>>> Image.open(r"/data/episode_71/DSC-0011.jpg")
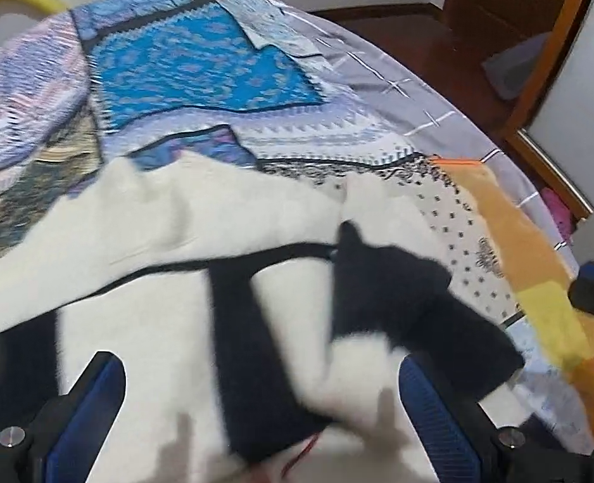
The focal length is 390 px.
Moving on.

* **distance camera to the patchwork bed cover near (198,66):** 47.7 cm
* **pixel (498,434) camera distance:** 7.3 cm
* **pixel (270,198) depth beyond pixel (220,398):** 9.2 cm
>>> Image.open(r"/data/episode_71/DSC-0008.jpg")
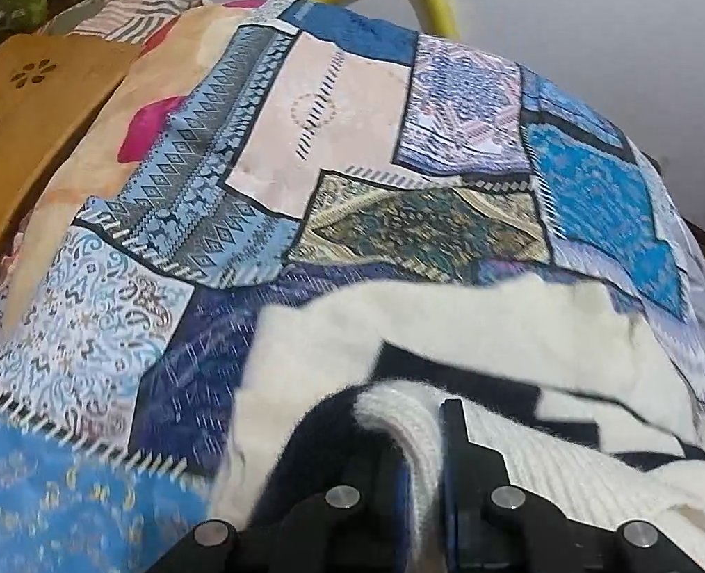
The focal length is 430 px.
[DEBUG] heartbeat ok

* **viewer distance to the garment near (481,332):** 26.8 cm
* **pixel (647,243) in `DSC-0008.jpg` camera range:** 49.5 cm
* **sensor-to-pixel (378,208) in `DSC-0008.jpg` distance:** 43.3 cm
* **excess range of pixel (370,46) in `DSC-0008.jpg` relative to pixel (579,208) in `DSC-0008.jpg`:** 12.0 cm
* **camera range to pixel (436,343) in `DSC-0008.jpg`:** 25.6 cm
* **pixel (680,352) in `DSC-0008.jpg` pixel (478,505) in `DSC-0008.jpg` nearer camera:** Pixel (478,505) in `DSC-0008.jpg`
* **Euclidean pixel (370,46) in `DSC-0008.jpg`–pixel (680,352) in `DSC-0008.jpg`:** 60.6 cm
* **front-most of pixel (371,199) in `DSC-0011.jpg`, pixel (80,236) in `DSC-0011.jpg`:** Pixel (80,236) in `DSC-0011.jpg`
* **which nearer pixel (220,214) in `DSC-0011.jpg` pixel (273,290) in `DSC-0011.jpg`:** Pixel (273,290) in `DSC-0011.jpg`
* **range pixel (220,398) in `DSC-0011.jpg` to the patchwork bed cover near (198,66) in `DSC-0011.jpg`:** 43.7 cm
